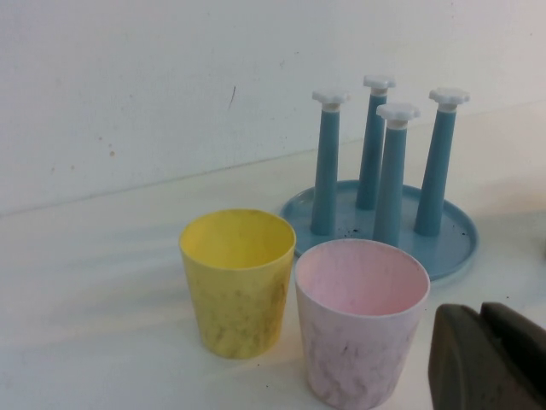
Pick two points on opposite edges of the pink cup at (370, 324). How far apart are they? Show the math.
True span ≈ 6.6 cm
Edges: (300, 324), (417, 324)
Apparent span = 417 − 300 = 117 px
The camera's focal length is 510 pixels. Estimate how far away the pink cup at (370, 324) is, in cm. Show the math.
Depth = focal length × true span / apparent span = 510 × 6.6 / 117 = 28.8 cm
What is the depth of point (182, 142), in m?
0.593
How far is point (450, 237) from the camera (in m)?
0.509
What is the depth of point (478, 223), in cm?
54.5
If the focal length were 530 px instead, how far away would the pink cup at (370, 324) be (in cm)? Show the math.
Depth = focal length × true span / apparent span = 530 × 6.6 / 117 = 29.9 cm
